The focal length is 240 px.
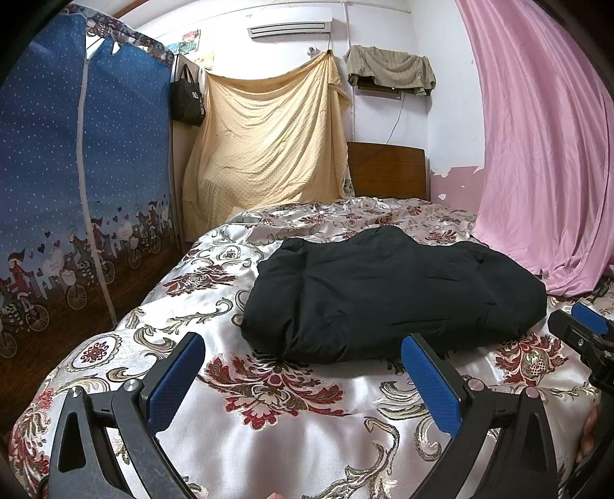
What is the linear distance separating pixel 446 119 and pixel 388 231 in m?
1.723

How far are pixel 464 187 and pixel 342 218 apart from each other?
3.359ft

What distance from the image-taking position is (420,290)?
279mm

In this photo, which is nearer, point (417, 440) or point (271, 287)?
point (417, 440)

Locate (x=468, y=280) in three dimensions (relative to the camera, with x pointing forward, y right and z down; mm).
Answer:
(299, 251, 19)

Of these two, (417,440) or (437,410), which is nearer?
(437,410)

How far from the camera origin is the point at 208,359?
24.7 centimetres

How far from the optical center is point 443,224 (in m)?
1.011

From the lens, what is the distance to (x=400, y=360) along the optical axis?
0.294 m

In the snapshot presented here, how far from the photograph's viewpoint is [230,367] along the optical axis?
242mm

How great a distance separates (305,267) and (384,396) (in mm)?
235

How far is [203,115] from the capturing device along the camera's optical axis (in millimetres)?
1311

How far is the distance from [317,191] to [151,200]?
3.564 feet

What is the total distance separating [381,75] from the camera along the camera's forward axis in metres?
1.434

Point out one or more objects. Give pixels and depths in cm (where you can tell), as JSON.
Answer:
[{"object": "blue fabric wardrobe", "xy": [77, 200]}, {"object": "yellow sheet", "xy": [269, 154], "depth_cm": 148.0}, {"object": "floral satin bedspread", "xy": [276, 415], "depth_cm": 14.1}, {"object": "pink curtain", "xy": [545, 154]}, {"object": "wooden headboard", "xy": [388, 169], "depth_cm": 179.4}, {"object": "black padded garment", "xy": [392, 292], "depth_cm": 28.5}]

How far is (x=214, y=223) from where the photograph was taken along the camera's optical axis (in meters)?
1.422

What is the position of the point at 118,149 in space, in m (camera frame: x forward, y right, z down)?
(0.690, -0.793, -0.507)

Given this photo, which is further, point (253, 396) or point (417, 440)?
point (253, 396)
